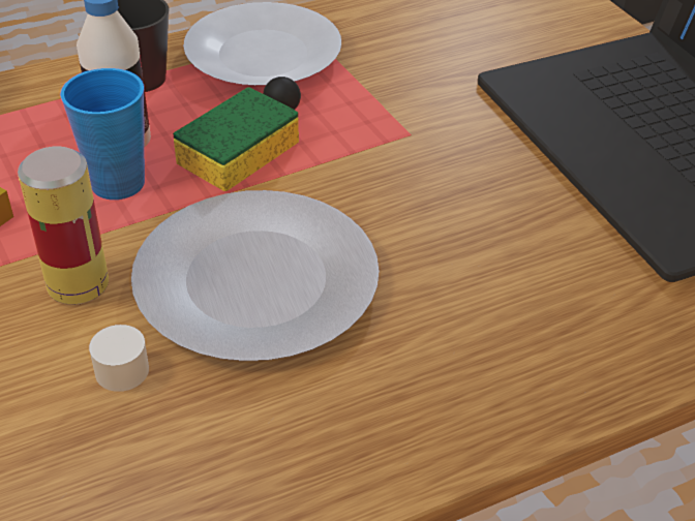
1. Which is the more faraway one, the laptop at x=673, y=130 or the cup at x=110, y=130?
the laptop
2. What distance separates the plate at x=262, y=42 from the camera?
1184 millimetres
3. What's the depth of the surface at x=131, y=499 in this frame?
736 millimetres
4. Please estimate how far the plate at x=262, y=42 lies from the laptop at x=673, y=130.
464 millimetres
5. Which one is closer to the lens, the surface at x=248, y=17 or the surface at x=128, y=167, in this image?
the surface at x=128, y=167
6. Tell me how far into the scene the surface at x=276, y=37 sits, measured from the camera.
1193 millimetres
